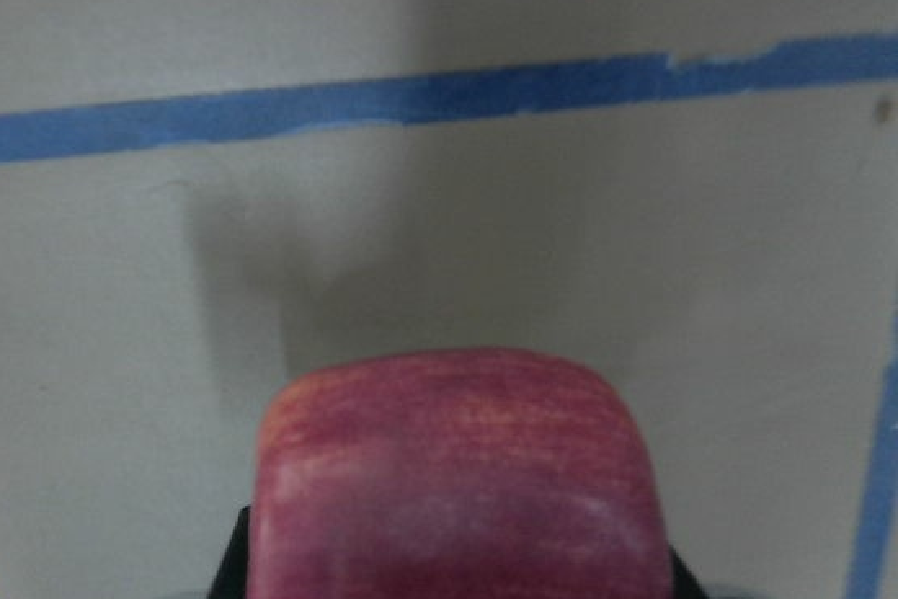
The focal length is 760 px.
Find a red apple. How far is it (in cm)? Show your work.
Location: (457, 505)
Endpoints: (253, 502), (657, 502)
Span in pixels = 657 - 253 = 404 px
True span: about 7.0 cm
Depth = focal length * true span / span in pixels = 760 * 7.0 / 404 = 13.2 cm
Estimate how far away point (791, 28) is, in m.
0.180
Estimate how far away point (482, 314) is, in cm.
19.9
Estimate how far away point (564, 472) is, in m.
0.127
